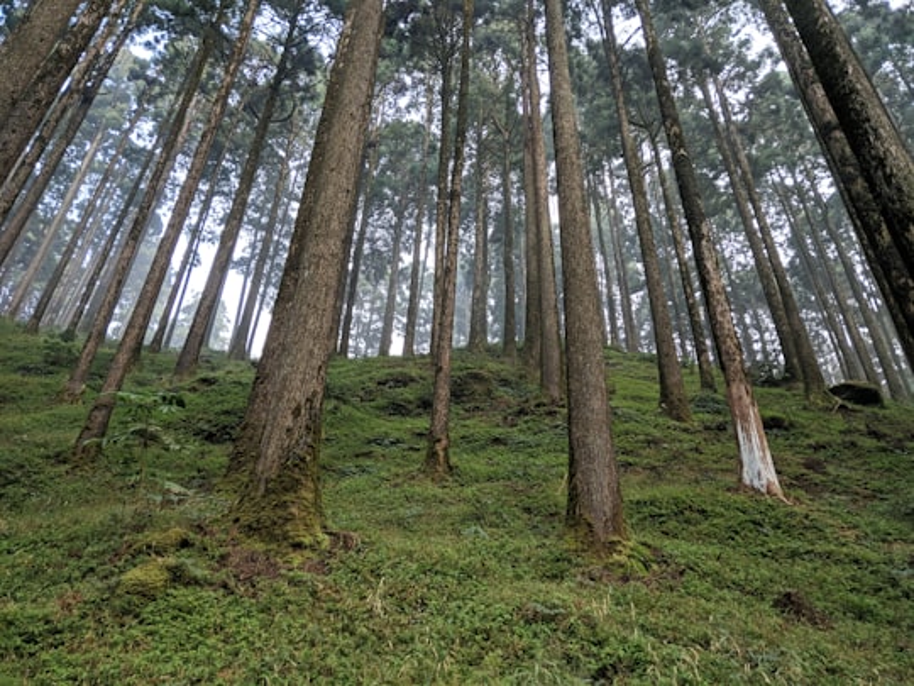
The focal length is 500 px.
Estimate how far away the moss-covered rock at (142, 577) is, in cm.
351.2
